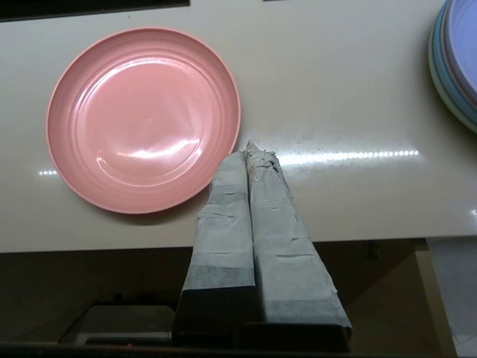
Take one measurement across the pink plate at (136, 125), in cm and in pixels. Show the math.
Physical span ≈ 19.5 cm
Opposite edges: (86, 199), (197, 40)
Span in the image = sqrt((197 - 86)^2 + (199 - 40)^2) = 194 px
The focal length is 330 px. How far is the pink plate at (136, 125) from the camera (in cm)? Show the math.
Distance = focal length * physical span / span in the image = 330 * 19.5 / 194 = 33.2 cm
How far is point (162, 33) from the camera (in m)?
0.34
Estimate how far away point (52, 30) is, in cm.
37.1
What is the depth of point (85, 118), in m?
0.35
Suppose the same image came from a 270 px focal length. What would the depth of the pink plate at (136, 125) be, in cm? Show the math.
Distance = focal length * physical span / span in the image = 270 * 19.5 / 194 = 27.1 cm
